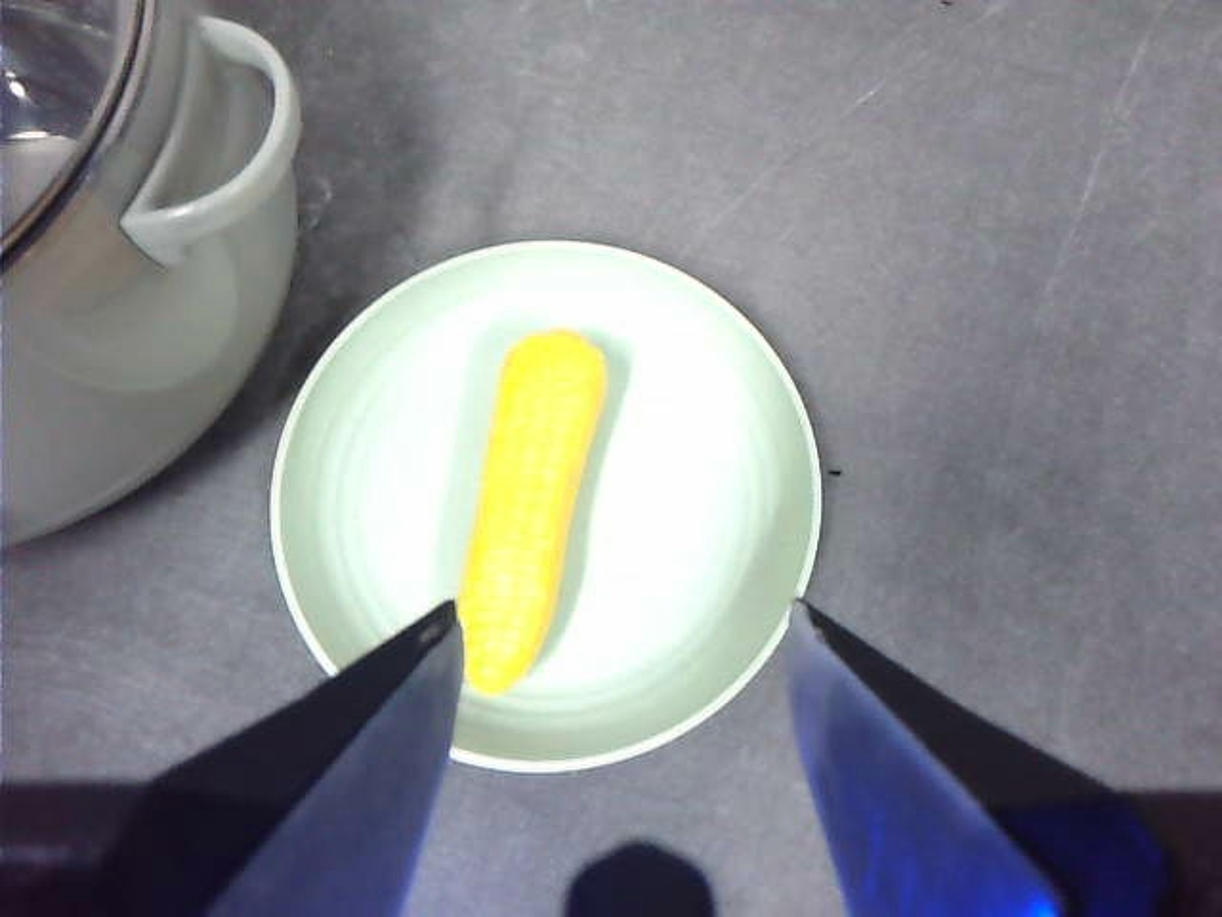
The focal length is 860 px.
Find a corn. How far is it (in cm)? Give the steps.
Location: (529, 507)
Endpoints: (478, 502), (571, 523)
Size in the image = √((571 - 478)² + (523 - 502)²) = 95 px
True size ≈ 3.3 cm
Depth = focal length × true size / size in the image = 860 × 3.3 / 95 = 29.9 cm
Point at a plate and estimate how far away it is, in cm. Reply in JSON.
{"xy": [734, 461], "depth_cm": 33.8}
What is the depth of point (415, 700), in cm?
10.1
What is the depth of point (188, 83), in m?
0.24
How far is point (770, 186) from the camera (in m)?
0.38
